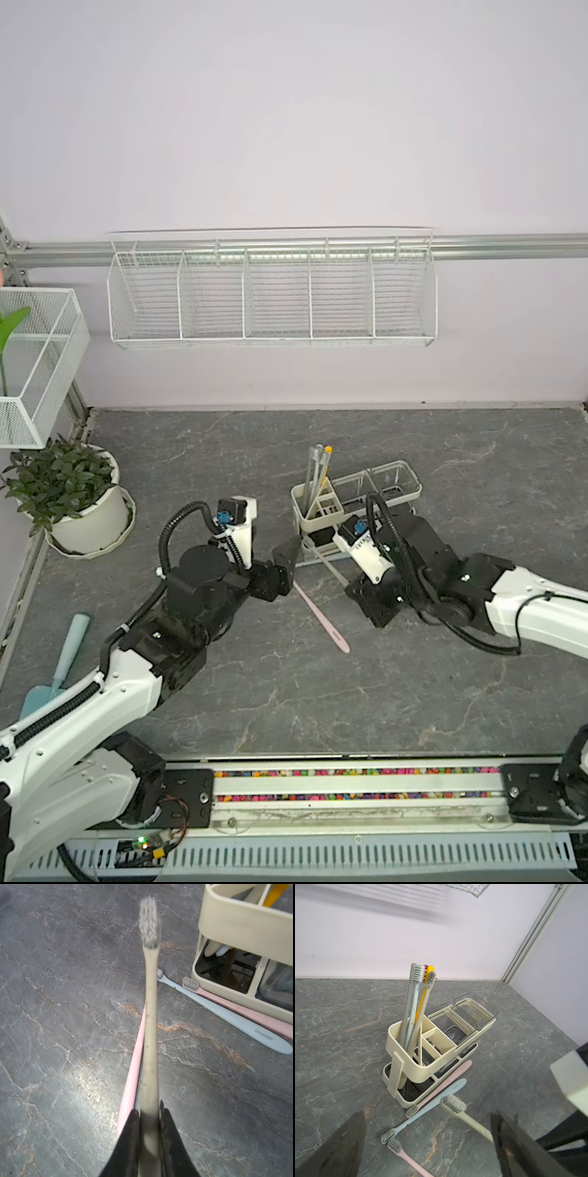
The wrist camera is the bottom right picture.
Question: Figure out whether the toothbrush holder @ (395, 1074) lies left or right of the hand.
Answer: left

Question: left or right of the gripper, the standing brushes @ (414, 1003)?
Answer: left

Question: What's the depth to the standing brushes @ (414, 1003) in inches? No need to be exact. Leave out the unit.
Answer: 9

